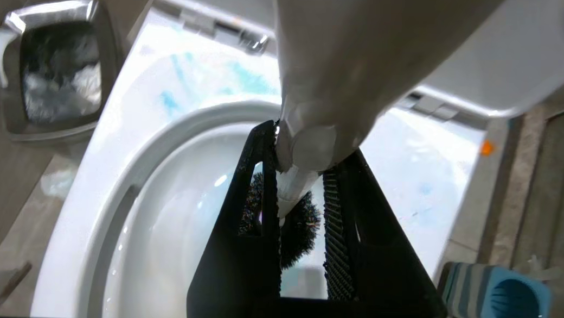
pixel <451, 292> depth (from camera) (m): 0.709
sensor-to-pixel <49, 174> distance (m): 0.783
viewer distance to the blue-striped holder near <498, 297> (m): 0.616
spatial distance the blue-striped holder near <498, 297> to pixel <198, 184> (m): 0.541
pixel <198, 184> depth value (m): 0.484
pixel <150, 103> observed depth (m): 0.379
